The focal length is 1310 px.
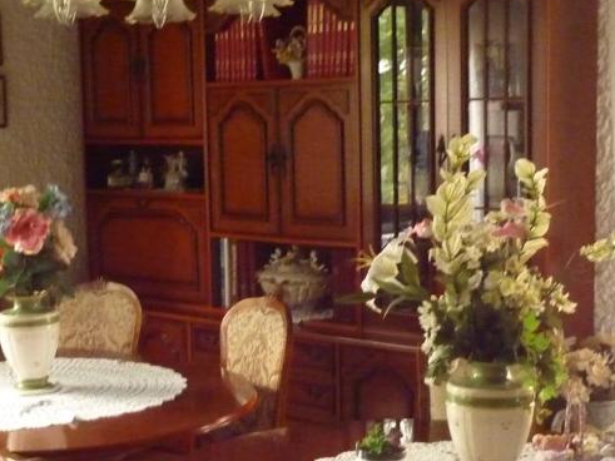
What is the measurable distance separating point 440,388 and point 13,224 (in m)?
1.36

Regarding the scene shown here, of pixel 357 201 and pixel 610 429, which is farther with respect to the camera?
pixel 357 201

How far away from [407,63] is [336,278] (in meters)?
0.96

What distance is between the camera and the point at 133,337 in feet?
14.7

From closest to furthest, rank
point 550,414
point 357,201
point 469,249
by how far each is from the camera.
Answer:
point 469,249 → point 550,414 → point 357,201

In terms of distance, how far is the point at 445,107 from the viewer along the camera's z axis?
4.32 meters

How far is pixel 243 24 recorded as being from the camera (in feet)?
16.4

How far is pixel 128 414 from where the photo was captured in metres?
3.33

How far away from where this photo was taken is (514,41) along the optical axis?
4176mm

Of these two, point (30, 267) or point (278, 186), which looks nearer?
point (30, 267)

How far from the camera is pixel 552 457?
2.67 meters

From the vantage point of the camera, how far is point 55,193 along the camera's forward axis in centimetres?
354

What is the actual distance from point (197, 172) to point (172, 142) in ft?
0.79

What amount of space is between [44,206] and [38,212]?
0.03 metres

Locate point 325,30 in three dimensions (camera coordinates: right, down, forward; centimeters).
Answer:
(6, -70, 471)

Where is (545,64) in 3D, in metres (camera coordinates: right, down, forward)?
(0.73, -0.51, 4.08)

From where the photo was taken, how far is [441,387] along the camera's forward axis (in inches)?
102

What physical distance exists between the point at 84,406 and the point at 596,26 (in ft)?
6.74

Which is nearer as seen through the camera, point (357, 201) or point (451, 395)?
point (451, 395)

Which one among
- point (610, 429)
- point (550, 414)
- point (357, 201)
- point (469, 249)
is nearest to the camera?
point (469, 249)

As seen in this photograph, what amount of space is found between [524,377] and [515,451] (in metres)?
0.14

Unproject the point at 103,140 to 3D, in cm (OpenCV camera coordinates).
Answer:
(-89, -39, 575)

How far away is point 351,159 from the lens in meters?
4.61
